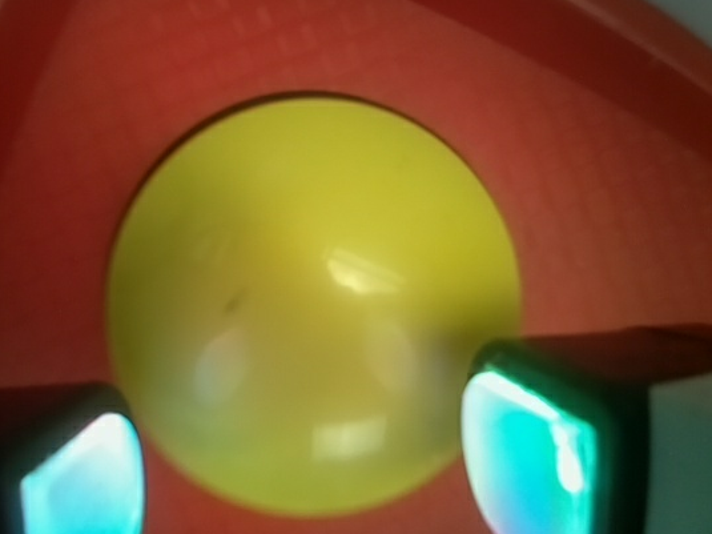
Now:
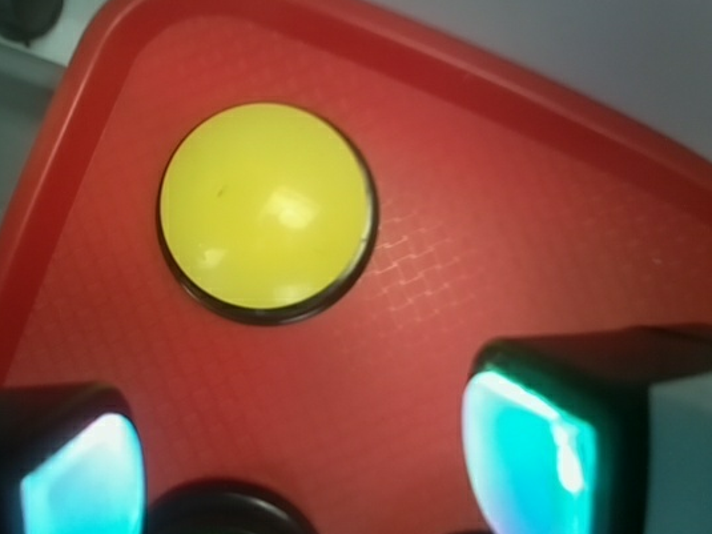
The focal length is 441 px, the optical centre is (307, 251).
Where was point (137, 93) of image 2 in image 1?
[80, 66]
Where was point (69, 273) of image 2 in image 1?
out of view
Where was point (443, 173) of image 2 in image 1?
[592, 217]
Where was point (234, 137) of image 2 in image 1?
[261, 171]
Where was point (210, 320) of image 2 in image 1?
hidden
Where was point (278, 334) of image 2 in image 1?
hidden
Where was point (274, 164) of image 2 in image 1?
[344, 231]
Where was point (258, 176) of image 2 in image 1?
[311, 257]
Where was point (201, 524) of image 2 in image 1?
out of view
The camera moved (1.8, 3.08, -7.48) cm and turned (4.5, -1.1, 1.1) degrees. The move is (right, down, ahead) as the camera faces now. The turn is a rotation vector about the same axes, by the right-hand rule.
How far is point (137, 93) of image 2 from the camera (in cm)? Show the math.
In image 1: (80, 66)
Lens distortion: too large to triangulate
Depth ≈ 18.0 cm
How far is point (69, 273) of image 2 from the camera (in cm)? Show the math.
In image 1: out of view, so can't triangulate
Depth ≈ 17.7 cm
